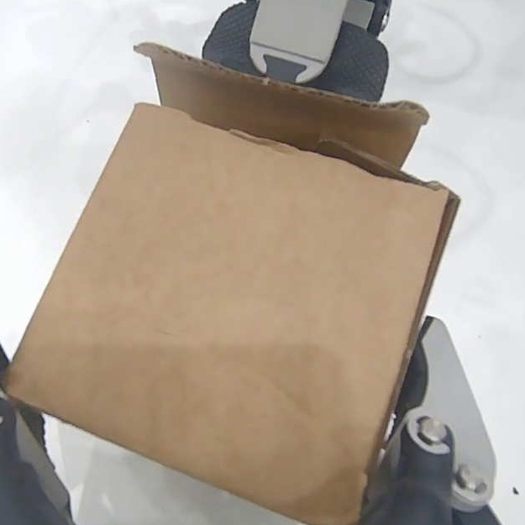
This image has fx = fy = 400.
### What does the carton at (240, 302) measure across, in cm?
around 8.7 centimeters

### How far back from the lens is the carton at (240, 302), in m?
around 0.095 meters

